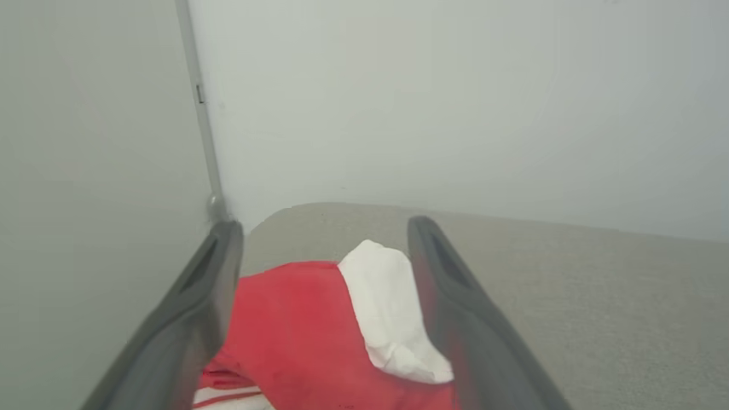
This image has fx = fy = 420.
need distance the garment at 320,350 to point 131,98
Measure in centimeters. Tell me briefly.

55.5 centimetres or so.

From this vantage point, how far off is point 131,98 in centimeters? Tell me briefly.

61.8 centimetres.

Tell me how far into the scene the garment at 320,350 sits, measured from the camera. Measure in centimeters. Answer in a sentence.

I'd estimate 25.2 centimetres.

Work out whether point 407,181 or point 322,257 is the more distant one. Answer in a sentence.

My answer is point 407,181.

How far away from the viewer does point 337,68 sit in centimeters? Tell me briefly.

About 69.1 centimetres.

Camera distance of point 476,5 in centimeters? Tell me briefly.

59.6 centimetres from the camera.

Kindly provide the distance between point 322,257 and point 20,300. Measure in centimeters. Tell me briefly.

Around 38.8 centimetres.

At what distance from the camera does point 20,300 appear in centimeters? Tell me briefly.

Estimated at 48.3 centimetres.

